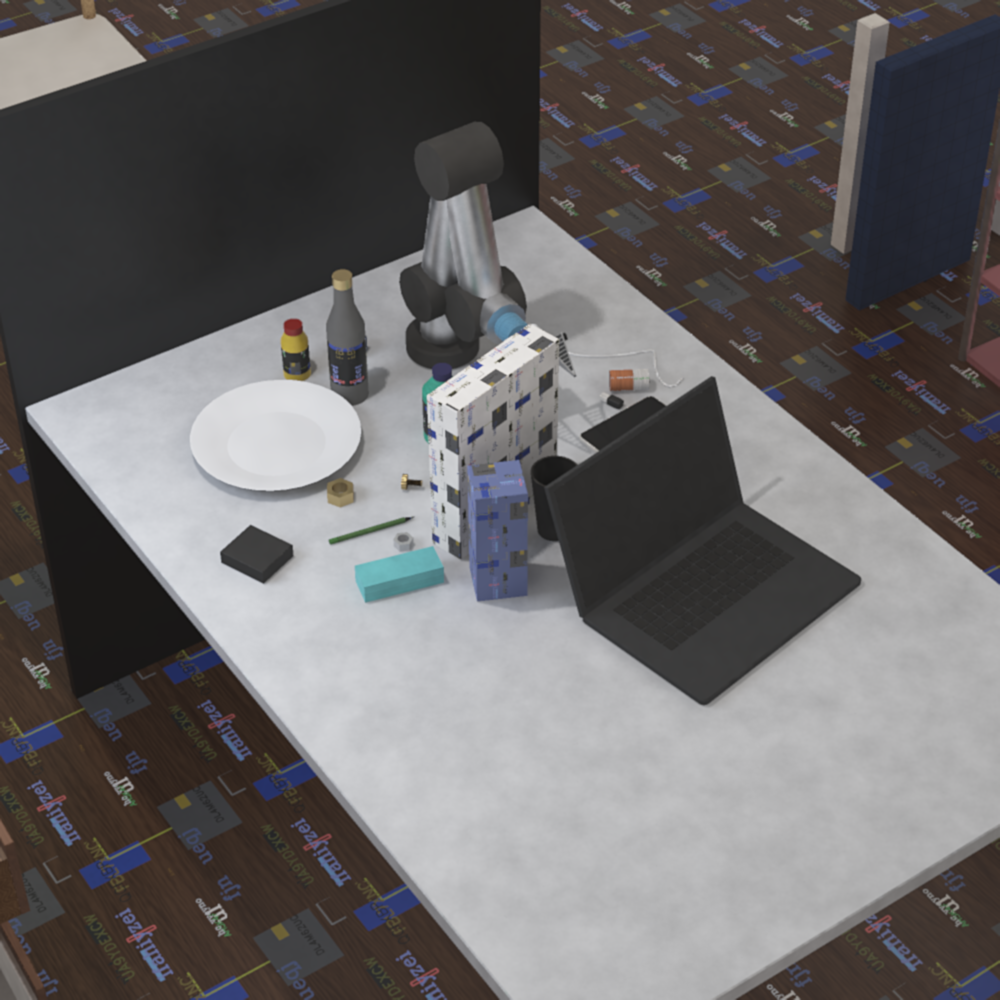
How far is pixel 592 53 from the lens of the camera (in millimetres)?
5480

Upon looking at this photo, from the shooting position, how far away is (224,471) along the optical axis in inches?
128.60

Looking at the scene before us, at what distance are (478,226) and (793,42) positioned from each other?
2.507m

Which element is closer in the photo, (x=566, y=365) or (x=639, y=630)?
(x=639, y=630)

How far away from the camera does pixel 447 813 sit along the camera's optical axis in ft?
9.158

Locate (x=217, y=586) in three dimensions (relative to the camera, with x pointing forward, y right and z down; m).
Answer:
(3.104, -0.405, 0.124)

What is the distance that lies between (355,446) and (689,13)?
271.0cm

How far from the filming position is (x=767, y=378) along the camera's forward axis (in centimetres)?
450.8

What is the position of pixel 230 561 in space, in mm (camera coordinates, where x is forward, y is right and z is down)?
(3122, -388, 89)

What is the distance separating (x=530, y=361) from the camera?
3040 millimetres

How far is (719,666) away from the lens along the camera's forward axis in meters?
2.966

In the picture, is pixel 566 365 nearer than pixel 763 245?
Yes

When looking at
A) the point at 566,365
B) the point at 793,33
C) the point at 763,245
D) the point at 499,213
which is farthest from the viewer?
the point at 793,33

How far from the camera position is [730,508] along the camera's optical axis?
125.93 inches

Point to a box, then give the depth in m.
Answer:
[498, 530], 2.991 m

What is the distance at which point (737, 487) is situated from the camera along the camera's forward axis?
3200 mm

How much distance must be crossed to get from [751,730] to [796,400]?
1.664 meters

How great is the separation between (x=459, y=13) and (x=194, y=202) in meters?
0.526
